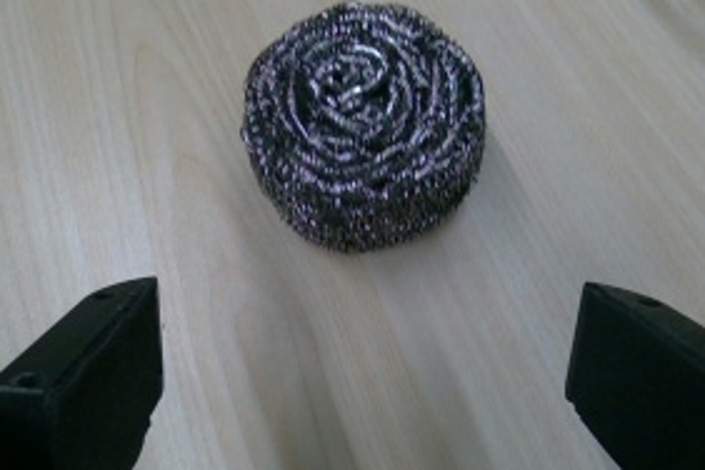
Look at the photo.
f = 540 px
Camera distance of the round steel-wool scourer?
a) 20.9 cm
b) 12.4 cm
b)
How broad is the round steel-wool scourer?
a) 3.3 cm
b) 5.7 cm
b)
